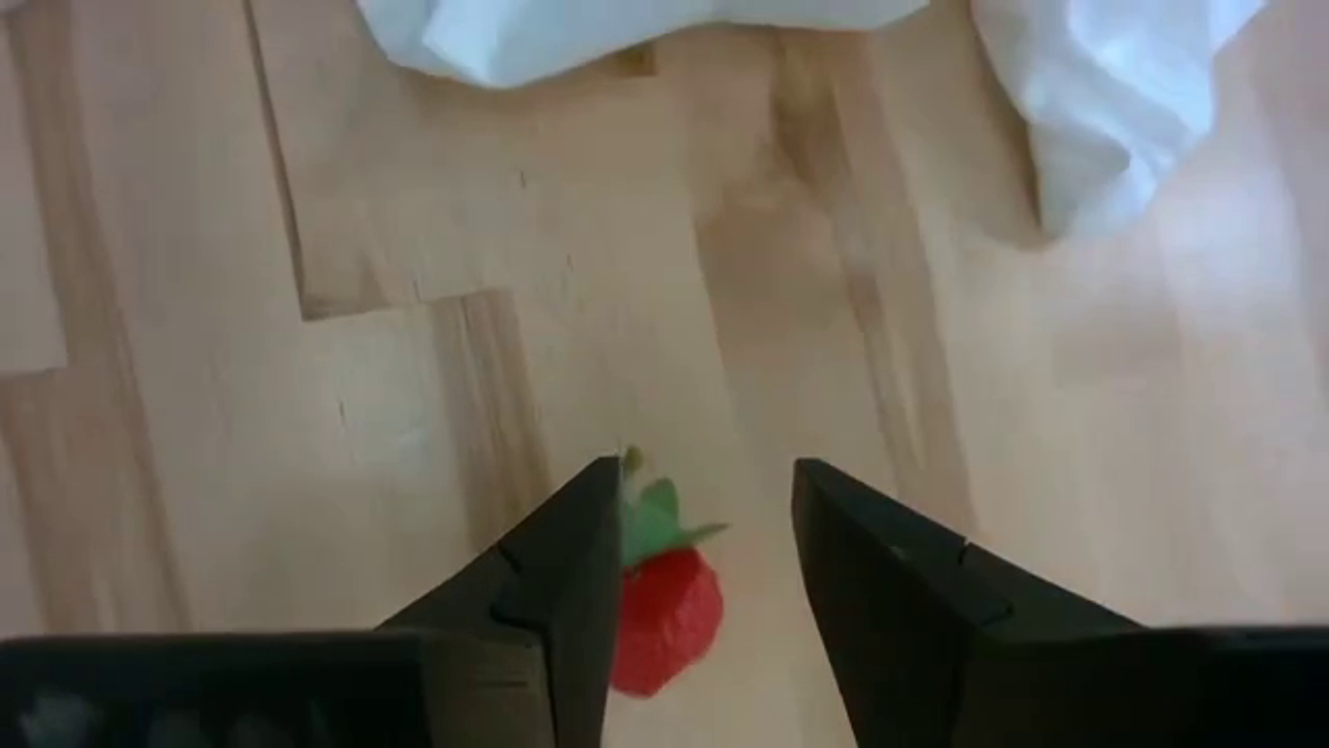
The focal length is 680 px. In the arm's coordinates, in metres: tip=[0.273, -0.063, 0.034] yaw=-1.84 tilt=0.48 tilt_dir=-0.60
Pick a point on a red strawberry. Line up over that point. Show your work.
Red strawberry: at (665, 611)
Going straight down, the gripper lands at: (674, 471)
Gap right in the picture ~ -0.003 m
Gap up in the picture ~ -0.029 m
Picture right, in the arm's axes = (cos(yaw), sin(yaw)) = (cos(-1.84), sin(-1.84)) = (-0.266, -0.964)
Picture up, in the arm's axes = (-sin(yaw), cos(yaw)) = (0.964, -0.266)
Move = gap right * picture right + gap up * picture up = -0.003 * (-0.266, -0.964) + (-0.029) * (0.964, -0.266) = (-0.027, 0.011) m
Target = tip + move = (0.273, -0.063) + (-0.027, 0.011) = (0.246, -0.052) m
Length of the move = sqrt((-0.027)**2 + 0.011**2) = 0.029 m
Lined up to begin with (within 0.02 m)? 0.029 >= 0.02, so no
